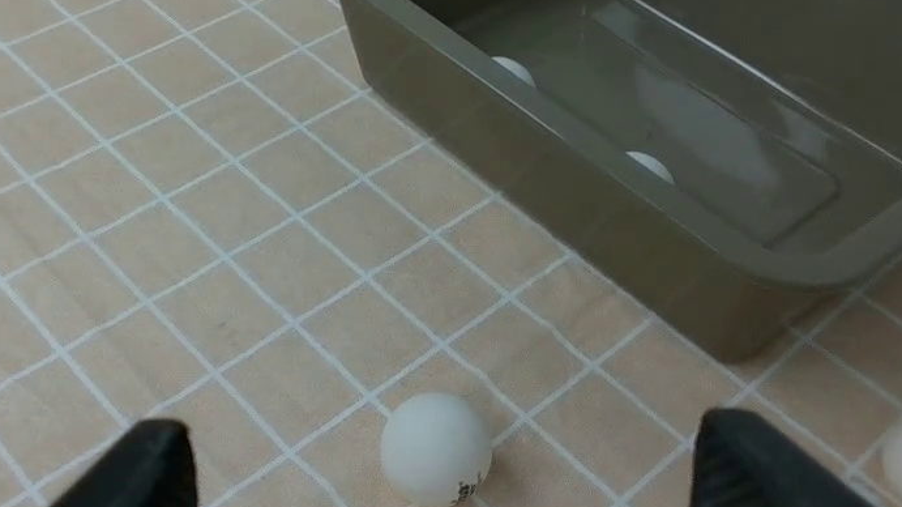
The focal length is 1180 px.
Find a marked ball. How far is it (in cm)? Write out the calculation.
Location: (437, 448)
Edges: (379, 450), (492, 450)
Span in the image = 492 - 379 = 113 px
True span ≈ 4.0 cm
Distance = focal length * true span / span in the image = 1180 * 4.0 / 113 = 41.8 cm
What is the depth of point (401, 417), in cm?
41.8
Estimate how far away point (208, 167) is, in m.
0.550
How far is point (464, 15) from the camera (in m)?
0.636
